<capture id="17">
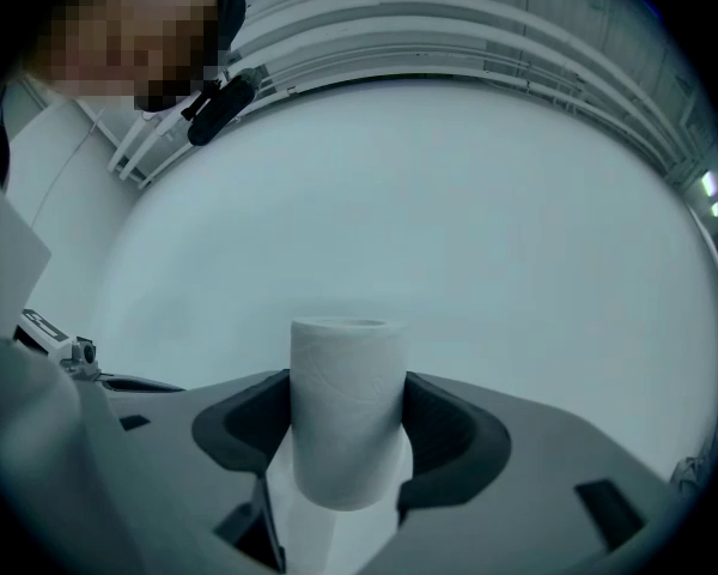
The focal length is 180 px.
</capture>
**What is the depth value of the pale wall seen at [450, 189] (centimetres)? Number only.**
27.9

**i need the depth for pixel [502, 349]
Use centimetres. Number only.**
18.2

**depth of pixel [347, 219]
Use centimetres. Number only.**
28.5

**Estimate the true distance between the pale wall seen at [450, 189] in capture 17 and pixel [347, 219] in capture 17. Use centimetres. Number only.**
19.3

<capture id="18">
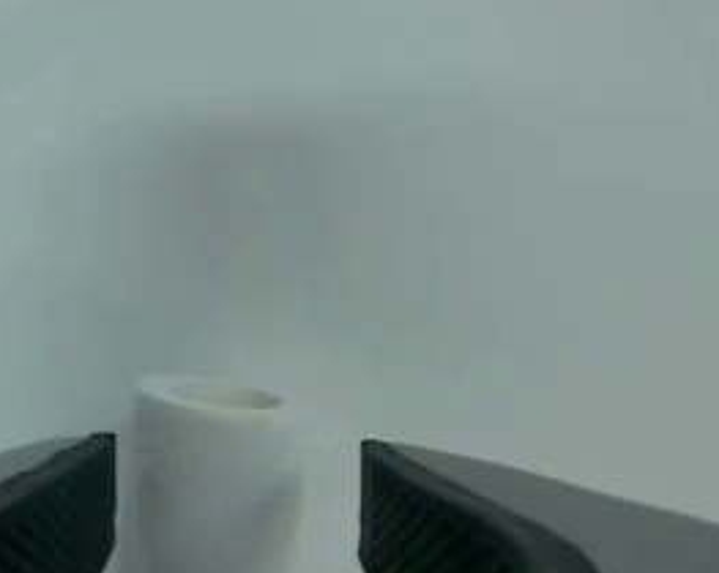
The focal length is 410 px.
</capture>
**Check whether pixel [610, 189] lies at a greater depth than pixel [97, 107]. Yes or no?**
no

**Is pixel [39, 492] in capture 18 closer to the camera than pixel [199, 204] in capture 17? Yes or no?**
yes

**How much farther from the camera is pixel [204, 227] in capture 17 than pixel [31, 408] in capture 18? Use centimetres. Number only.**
14.7

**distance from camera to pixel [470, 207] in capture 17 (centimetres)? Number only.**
25.9

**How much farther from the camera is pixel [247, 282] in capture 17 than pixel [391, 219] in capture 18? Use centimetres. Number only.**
8.4

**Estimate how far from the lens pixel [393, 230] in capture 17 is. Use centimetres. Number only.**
26.4

